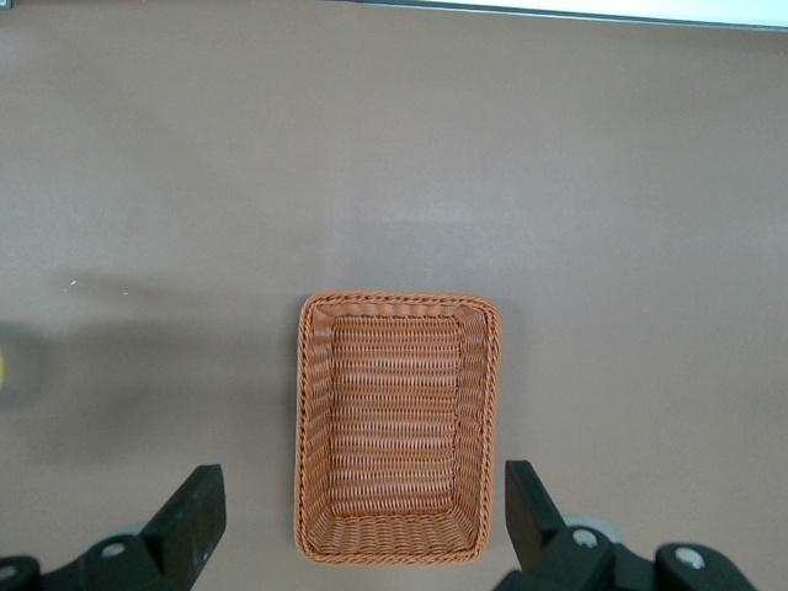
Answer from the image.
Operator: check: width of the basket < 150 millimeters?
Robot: No.
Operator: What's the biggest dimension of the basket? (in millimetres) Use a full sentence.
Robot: The span of the basket along its longest direction is 336 millimeters.
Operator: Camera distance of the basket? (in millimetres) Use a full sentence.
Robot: The basket lies at roughly 636 millimeters from the camera.
